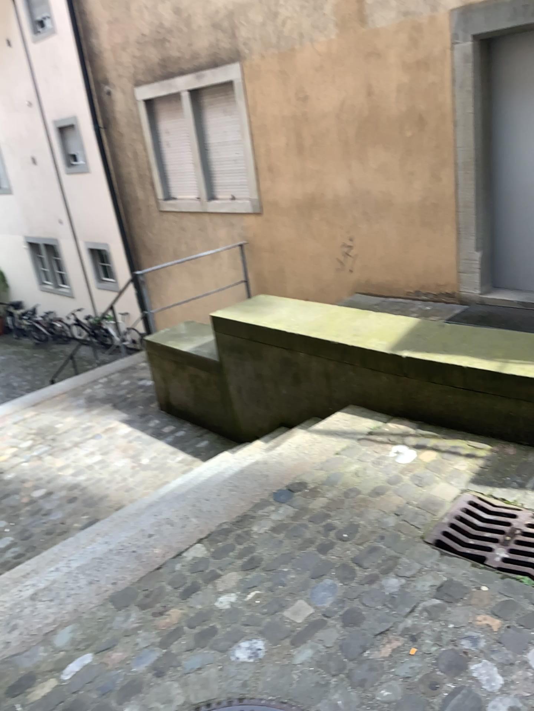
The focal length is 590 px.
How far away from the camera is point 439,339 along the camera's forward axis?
10.0 feet

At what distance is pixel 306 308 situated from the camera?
157 inches

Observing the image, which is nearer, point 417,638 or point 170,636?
point 417,638

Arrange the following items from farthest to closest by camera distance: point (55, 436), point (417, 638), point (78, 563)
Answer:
1. point (55, 436)
2. point (78, 563)
3. point (417, 638)

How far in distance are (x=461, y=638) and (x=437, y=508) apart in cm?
66

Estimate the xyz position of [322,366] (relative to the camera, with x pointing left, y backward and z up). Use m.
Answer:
(-0.33, -3.42, -0.11)

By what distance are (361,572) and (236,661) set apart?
0.54 meters

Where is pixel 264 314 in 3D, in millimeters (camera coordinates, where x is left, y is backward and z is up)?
(10, -3889, 222)

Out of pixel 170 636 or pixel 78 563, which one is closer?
pixel 170 636

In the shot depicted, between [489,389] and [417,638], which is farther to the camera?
[489,389]

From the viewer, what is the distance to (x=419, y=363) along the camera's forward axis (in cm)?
291

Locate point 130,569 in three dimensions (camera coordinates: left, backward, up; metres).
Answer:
(0.52, -2.31, -0.86)

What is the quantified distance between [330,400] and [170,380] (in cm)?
178

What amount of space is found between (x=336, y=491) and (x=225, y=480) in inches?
24.8

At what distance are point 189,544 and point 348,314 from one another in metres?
1.89

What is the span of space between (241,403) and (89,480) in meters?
1.22

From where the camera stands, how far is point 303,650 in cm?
182

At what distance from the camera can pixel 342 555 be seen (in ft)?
7.21

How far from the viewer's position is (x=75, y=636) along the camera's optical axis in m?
2.02

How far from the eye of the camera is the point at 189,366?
14.9ft

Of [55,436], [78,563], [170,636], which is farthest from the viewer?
[55,436]

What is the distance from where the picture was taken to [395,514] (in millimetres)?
2391

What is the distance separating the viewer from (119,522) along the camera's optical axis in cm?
299
